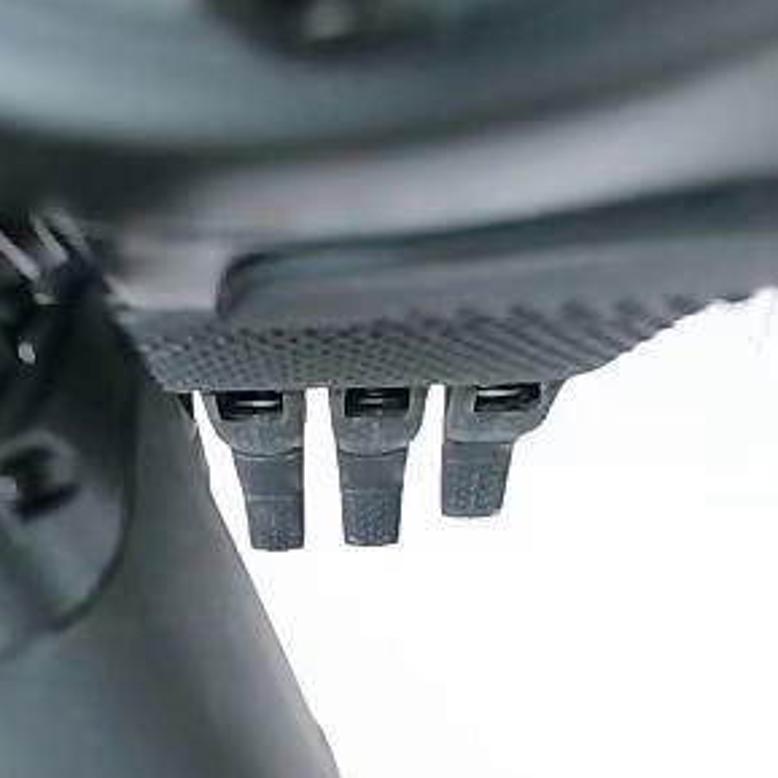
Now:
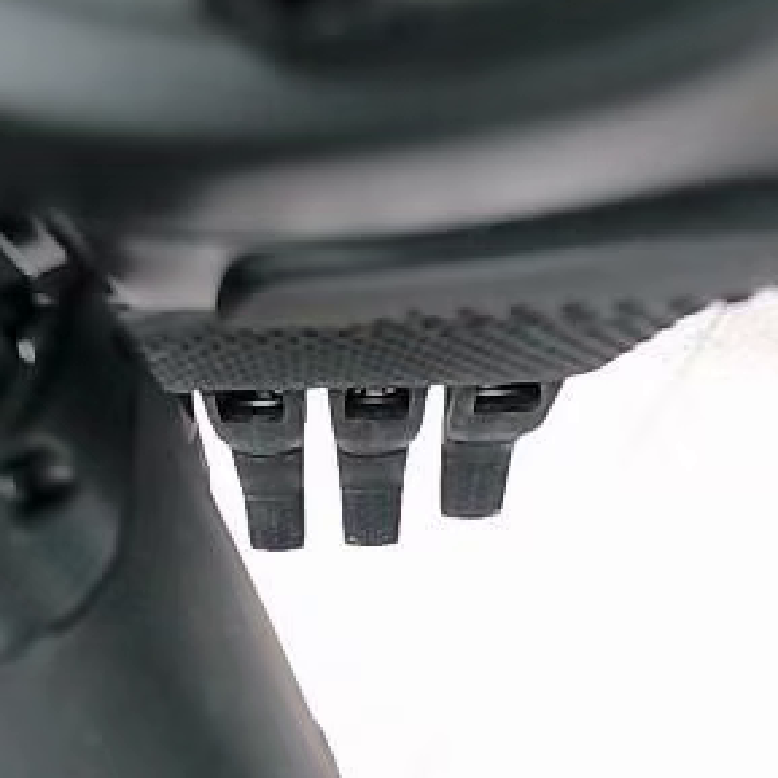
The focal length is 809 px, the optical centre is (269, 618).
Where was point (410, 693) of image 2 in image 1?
[592, 703]
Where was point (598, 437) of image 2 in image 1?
[697, 422]
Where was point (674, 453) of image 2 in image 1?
[774, 414]
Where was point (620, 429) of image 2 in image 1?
[715, 409]
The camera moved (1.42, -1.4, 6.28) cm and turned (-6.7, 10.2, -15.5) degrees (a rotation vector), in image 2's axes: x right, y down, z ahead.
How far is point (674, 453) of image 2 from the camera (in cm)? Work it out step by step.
Match in image 1: (774, 414)
Lens distortion: small
Corrected for the turn = (774, 414) rotated by (6.7, -10.2, 15.5) degrees = (648, 452)
Parallax in x = 648 - 674 = -26 px
Pixels from centre = 648 - 269 = 379 px
Depth = (focal length × move right - pixels from centre × move ahead) / parallax = (809 × 1.42 - 379 × 6.28) / (-26) = (1148.78 - 2380.12) / (-26) = -1231.34 / (-26) = 47.4 cm
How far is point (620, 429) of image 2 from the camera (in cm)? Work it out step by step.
Match in image 1: (715, 409)
Lens distortion: small
Corrected for the turn = (715, 409) rotated by (6.7, -10.2, 15.5) degrees = (601, 431)
Parallax in x = 601 - 620 = -19 px
Pixels from centre = 601 - 269 = 332 px
Depth = (focal length × move right - pixels from centre × move ahead) / parallax = (809 × 1.42 - 332 × 6.28) / (-19) = (1148.78 - 2084.96) / (-19) = -936.18 / (-19) = 49.3 cm
